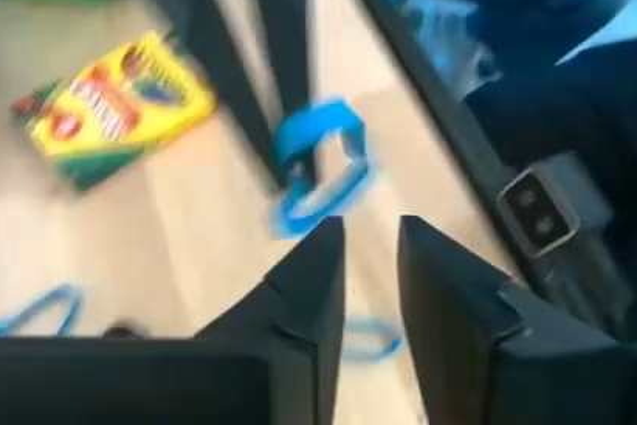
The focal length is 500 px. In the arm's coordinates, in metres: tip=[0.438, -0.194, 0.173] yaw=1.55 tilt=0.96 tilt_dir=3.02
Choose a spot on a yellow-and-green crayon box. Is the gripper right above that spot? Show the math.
Yellow-and-green crayon box: at (103, 117)
Where the gripper would land: (293, 383)
Gap right in the image ≈ -0.121 m
Gap up in the image ≈ 0.140 m
Image right, in the arm's axes = (cos(yaw), sin(yaw)) = (cos(1.55), sin(1.55)) = (0.021, 1.000)
Image up, in the arm's axes = (-sin(yaw), cos(yaw)) = (-1.000, 0.021)
Move = gap right · image right + gap up · image up = -0.121 · (0.021, 1.000) + 0.140 · (-1.000, 0.021) = (-0.143, -0.118) m
Target = tip + move = (0.438, -0.194) + (-0.143, -0.118) = (0.295, -0.312) m
Distance to move = √((-0.143)² + (-0.118)²) = 0.185 m
Lined up (within 0.02 m)? 0.185 ≥ 0.02, so no
